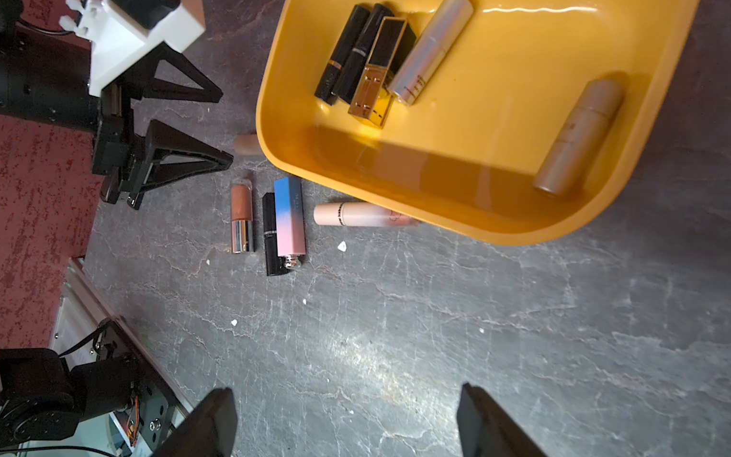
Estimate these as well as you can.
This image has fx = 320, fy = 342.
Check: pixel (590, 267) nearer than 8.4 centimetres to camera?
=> no
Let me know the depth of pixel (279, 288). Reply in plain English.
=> Relative to the camera, pixel (279, 288) sits at a depth of 31.9 centimetres.
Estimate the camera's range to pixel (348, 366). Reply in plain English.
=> Seen from the camera, pixel (348, 366) lies at a depth of 27.5 centimetres.
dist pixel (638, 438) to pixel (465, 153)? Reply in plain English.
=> Measured point to point, pixel (638, 438) and pixel (465, 153) are 18.3 centimetres apart.
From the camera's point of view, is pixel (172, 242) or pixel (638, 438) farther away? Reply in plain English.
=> Given pixel (638, 438) and pixel (172, 242), the farther one from the lens is pixel (172, 242).
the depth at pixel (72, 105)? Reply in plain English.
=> From the look of it, pixel (72, 105) is 21.3 centimetres from the camera.
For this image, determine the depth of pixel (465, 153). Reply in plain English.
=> From where the picture was taken, pixel (465, 153) is about 24.1 centimetres away.
